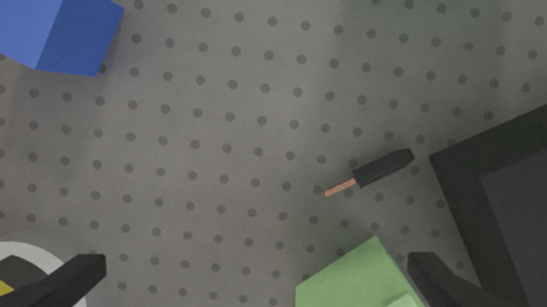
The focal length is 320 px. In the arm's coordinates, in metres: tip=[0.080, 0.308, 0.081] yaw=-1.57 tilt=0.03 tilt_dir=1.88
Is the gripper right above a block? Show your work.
Block: pixel (39, 15)
Where the gripper would land: (275, 200)
Offset right in the picture ≈ -0.086 m
Offset up in the picture ≈ 0.083 m
Picture right, in the arm's axes = (cos(yaw), sin(yaw)) = (cos(-1.57), sin(-1.57)) = (0.001, -1.000)
Picture up, in the arm's axes = (-sin(yaw), cos(yaw)) = (1.000, 0.001)
Move = offset right × picture right + offset up × picture up = -0.086 × (0.001, -1.000) + 0.083 × (1.000, 0.001) = (0.083, 0.086) m
Goal = tip + move = (0.080, 0.308) + (0.083, 0.086) = (0.163, 0.394) m
Distance to move = √(0.083² + 0.086²) = 0.120 m
Lined up (within 0.02 m)? 0.120 ≥ 0.02, so no
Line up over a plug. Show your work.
Plug: pixel (375, 170)
Where the gripper would land: (275, 200)
Offset right in the picture ≈ 0.049 m
Offset up in the picture ≈ 0.019 m
Picture right, in the arm's axes = (cos(yaw), sin(yaw)) = (cos(-1.57), sin(-1.57)) = (0.001, -1.000)
Picture up, in the arm's axes = (-sin(yaw), cos(yaw)) = (1.000, 0.001)
Move = offset right × picture right + offset up × picture up = 0.049 × (0.001, -1.000) + 0.019 × (1.000, 0.001) = (0.019, -0.049) m
Goal = tip + move = (0.080, 0.308) + (0.019, -0.049) = (0.099, 0.259) m
Distance to move = √(0.019² + (-0.049)²) = 0.053 m
Lined up before moving (within 0.02 m)? 0.053 ≥ 0.02, so no
